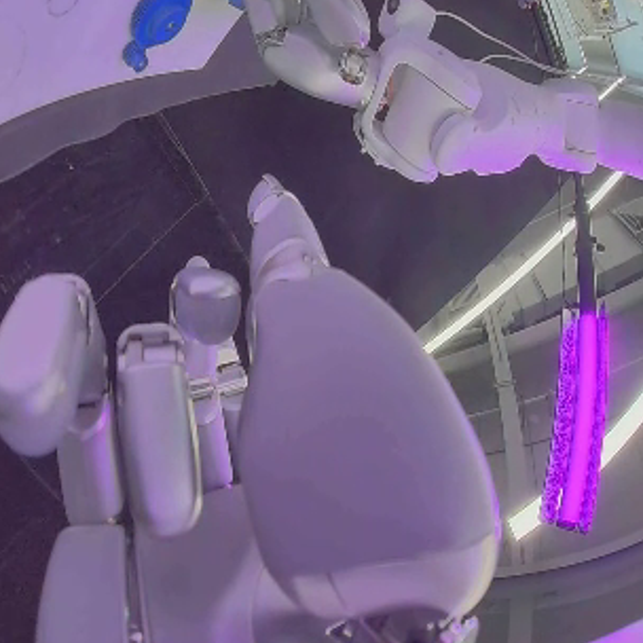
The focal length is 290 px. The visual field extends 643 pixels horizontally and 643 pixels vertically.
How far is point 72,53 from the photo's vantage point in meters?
0.13

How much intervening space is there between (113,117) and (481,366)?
10.139 ft

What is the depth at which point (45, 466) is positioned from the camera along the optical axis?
432 millimetres

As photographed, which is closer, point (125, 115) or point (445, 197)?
point (125, 115)

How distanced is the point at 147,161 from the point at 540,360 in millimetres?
3427

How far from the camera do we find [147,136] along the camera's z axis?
2.025 feet

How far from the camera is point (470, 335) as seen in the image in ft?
9.06

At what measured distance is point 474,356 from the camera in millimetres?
2701

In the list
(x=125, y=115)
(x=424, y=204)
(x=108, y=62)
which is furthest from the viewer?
(x=424, y=204)

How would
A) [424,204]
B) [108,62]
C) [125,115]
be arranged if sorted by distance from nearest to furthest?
[108,62] → [125,115] → [424,204]

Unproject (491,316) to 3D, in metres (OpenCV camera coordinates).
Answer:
(1.748, -0.032, 2.671)

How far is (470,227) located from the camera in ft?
4.16

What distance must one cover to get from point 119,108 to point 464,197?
4.379ft

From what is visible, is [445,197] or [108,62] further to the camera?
[445,197]

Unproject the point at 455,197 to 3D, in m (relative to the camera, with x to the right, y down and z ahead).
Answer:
(0.622, -0.442, 1.189)

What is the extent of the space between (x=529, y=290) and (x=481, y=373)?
98.4 cm

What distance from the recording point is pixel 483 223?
127.0 centimetres

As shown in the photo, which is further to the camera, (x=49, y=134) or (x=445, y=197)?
(x=445, y=197)

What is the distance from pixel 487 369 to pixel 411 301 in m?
1.78

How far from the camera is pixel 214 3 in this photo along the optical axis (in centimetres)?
22.0

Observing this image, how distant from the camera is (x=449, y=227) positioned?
1.25 meters

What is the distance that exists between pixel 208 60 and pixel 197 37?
0.258ft

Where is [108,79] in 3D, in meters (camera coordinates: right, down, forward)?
(-0.205, -0.195, 0.190)
